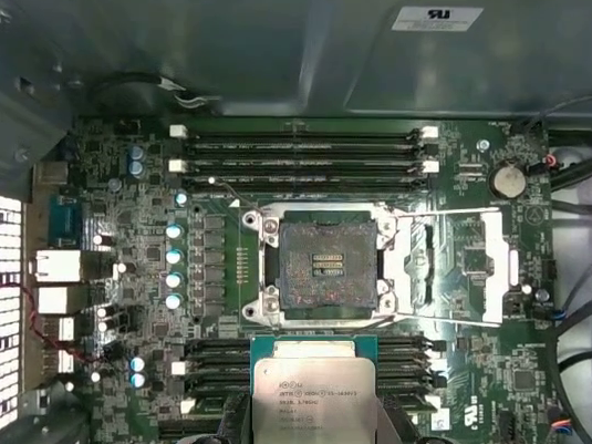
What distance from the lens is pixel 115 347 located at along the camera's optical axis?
0.253 m

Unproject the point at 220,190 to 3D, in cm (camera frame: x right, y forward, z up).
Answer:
(-4.6, 26.7, 1.9)

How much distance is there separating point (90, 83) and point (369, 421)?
0.199 metres

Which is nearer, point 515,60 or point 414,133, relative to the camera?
point 515,60

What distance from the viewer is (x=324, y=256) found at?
0.265m

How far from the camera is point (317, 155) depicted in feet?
0.889

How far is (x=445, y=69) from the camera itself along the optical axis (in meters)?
0.213

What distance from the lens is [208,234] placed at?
26.2cm

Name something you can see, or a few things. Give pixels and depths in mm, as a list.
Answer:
- cpu [314,416]: 149 mm
- open socket [325,265]: 265 mm

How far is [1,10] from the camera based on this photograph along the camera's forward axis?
143 millimetres

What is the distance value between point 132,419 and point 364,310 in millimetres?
153

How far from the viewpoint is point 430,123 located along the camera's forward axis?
279 millimetres

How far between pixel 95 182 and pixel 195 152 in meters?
0.064

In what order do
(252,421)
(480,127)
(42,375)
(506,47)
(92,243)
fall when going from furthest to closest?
(480,127) > (92,243) > (42,375) > (506,47) > (252,421)

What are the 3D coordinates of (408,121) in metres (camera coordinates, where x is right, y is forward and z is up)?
(0.070, 0.277, 0.063)

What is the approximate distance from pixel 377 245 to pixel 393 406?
5.43 inches

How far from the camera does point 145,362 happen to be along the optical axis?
0.256 m

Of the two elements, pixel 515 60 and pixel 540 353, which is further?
pixel 540 353
